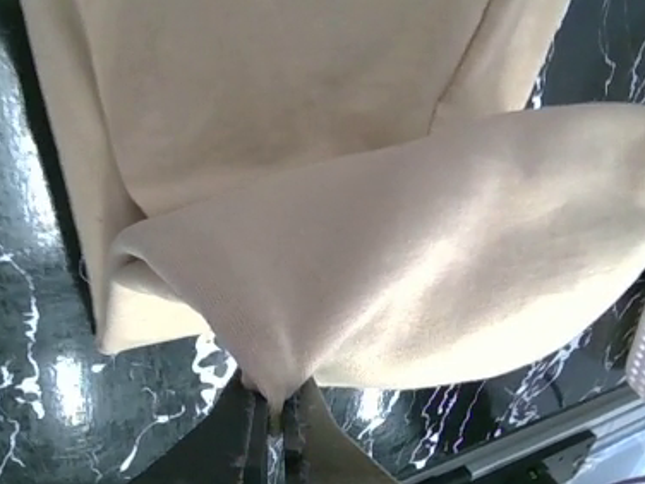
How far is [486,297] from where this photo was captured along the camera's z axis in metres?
0.169

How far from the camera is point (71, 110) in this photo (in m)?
0.237

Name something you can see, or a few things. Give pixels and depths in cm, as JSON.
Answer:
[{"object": "pinched tan cloth", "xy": [422, 265], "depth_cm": 15.2}]

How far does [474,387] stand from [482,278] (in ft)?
1.194

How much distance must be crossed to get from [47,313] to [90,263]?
0.029 m

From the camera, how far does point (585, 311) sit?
0.193 meters

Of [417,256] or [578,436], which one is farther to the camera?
[578,436]

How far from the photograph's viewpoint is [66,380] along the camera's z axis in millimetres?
301

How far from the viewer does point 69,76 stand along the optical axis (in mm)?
232

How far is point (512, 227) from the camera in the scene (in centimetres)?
17.1

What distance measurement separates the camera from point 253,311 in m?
0.129

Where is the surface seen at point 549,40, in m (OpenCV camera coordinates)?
(0.111, -0.098, 0.339)

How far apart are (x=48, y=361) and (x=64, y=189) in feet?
0.280

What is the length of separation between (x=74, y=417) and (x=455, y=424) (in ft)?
1.029

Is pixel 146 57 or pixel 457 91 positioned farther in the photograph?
pixel 457 91

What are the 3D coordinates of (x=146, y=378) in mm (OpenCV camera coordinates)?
(-88, 68, 327)

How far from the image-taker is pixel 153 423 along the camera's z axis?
34.6 cm

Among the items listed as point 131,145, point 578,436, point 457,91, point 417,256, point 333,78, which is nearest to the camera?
point 417,256
